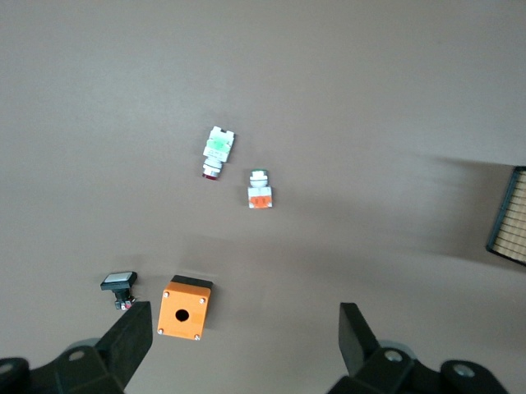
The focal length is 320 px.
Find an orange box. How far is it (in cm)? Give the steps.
Pixel: (186, 295)
Edge pixels: (178, 336), (189, 278)
Size in pixels = √((189 − 178)² + (336 − 278)²) = 59 px
True size ≈ 9.6 cm
Distance = focal length × true size ÷ size in pixels = 320 × 9.6 ÷ 59 = 52.1 cm
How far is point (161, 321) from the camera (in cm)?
50.9
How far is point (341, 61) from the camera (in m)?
0.52
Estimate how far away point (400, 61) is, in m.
0.52
